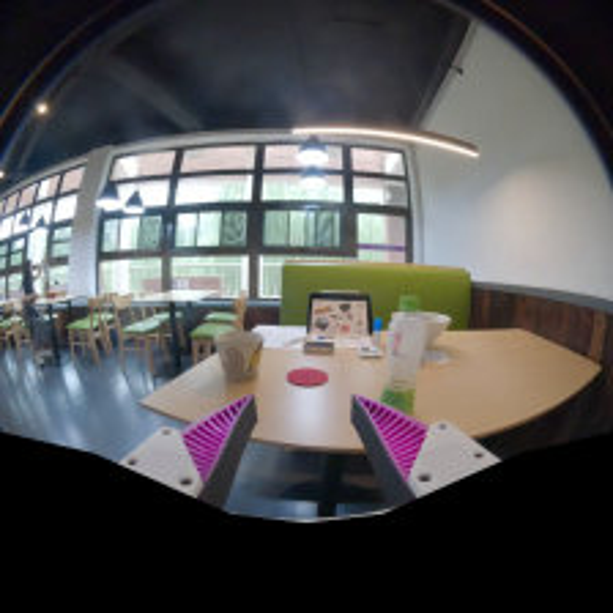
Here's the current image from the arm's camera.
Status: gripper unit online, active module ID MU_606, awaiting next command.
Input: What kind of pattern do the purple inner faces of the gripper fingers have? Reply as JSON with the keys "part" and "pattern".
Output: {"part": "purple inner faces of the gripper fingers", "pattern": "ribbed"}
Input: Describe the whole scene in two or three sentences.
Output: The photo shows a cafe-like room with a dark ceiling, hanging lamps and large gridded windows. In front is a light wooden table with a cup, a red disc, a bottle, a bowl and a laptop-like item covered in stickers, with a green padded bench behind it. More tables and chairs with green seats stand to the left.
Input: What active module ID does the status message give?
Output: MU_606
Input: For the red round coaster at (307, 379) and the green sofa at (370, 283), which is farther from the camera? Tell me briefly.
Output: the green sofa
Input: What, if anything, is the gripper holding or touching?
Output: The gripper is open and holding nothing.
